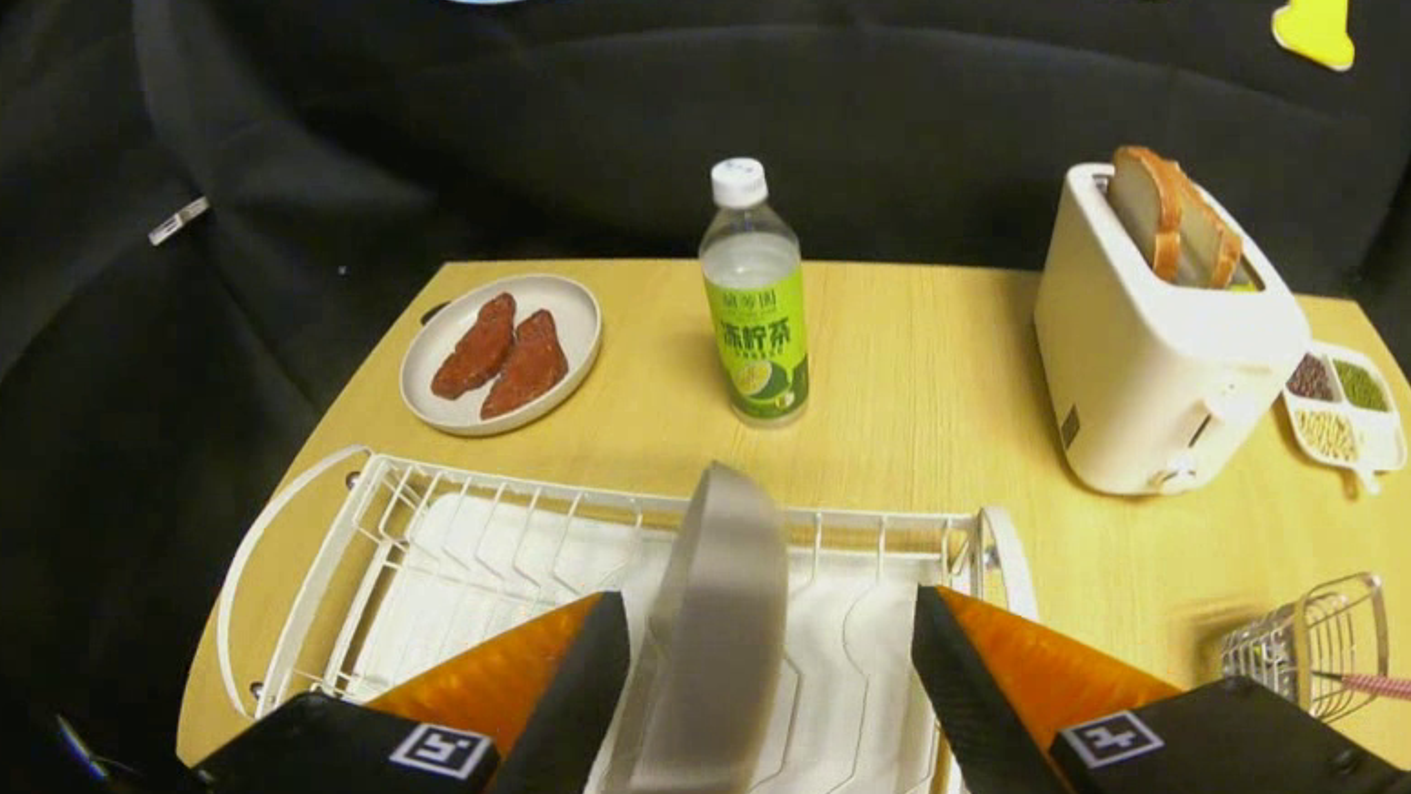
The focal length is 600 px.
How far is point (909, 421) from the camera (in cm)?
42.5
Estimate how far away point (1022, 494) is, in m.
0.367
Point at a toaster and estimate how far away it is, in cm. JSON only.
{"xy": [1164, 350], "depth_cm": 25.7}
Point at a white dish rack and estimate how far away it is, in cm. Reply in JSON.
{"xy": [359, 558], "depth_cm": 35.0}
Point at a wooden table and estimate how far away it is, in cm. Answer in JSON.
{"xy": [942, 412], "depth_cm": 42.8}
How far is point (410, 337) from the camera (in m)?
0.554
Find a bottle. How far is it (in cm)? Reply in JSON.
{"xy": [754, 294], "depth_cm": 33.1}
